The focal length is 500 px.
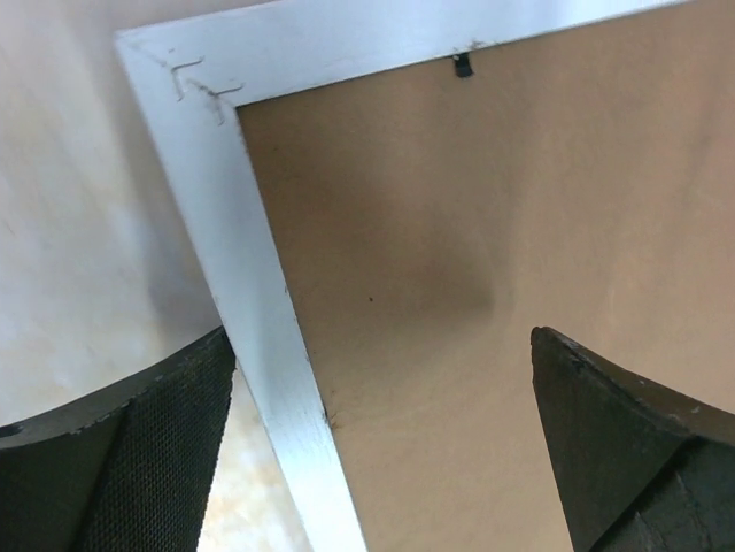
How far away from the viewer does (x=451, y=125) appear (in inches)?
5.78

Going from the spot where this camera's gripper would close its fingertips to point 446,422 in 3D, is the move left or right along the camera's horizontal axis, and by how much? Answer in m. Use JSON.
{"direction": "right", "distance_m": 0.025}

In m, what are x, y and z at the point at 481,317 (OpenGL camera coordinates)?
(0.041, -0.015, -0.178)

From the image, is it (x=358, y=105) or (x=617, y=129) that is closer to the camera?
(x=358, y=105)

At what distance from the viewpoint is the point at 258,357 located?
0.15 metres

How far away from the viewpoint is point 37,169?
119mm

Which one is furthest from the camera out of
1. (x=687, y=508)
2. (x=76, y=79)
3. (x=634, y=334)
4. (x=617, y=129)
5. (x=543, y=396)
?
(x=634, y=334)

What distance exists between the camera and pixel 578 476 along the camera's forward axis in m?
0.11

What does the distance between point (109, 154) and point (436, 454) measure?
15.5 centimetres

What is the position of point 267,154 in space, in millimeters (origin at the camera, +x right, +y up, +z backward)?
(-27, 33, -134)

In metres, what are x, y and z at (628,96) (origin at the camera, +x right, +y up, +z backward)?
(0.086, 0.059, -0.160)

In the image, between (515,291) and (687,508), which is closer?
(687,508)

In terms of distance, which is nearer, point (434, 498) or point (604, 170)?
point (604, 170)

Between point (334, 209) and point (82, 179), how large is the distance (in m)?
0.07

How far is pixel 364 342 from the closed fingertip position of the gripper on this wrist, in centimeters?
1.9

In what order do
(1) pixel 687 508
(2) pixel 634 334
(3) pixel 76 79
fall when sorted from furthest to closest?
1. (2) pixel 634 334
2. (3) pixel 76 79
3. (1) pixel 687 508

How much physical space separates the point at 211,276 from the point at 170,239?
1.5 cm

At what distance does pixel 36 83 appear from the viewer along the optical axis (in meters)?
0.11

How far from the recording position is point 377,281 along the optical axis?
159 mm

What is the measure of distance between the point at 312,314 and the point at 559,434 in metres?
0.08

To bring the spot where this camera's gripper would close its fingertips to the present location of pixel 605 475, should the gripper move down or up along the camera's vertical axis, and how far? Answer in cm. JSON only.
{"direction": "down", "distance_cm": 2.1}

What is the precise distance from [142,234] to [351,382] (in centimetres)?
8.2

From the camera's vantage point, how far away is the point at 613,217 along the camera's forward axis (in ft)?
0.58

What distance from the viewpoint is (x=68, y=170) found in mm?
121

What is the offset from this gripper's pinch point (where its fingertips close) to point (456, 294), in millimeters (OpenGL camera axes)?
(25, 13, -22)

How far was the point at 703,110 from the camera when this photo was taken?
17.1 cm

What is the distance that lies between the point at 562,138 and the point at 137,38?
124 millimetres
